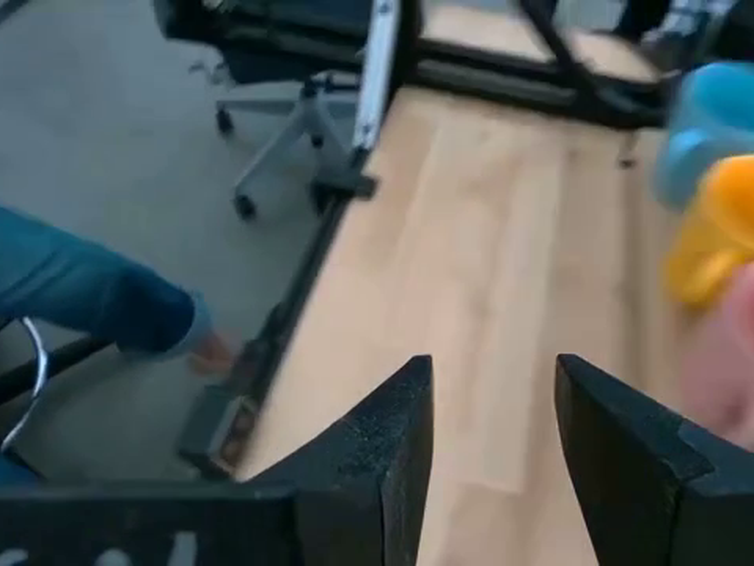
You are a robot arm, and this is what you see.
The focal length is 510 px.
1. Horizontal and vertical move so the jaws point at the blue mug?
22.1 centimeters to the right, 4.0 centimeters up
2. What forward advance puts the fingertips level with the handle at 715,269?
~22.3 centimeters
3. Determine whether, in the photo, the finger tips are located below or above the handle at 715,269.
below
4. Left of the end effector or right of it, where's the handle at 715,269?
right
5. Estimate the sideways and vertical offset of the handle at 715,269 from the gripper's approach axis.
16.5 centimeters to the right, 5.2 centimeters down
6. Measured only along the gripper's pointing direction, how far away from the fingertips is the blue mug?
~33.7 centimeters
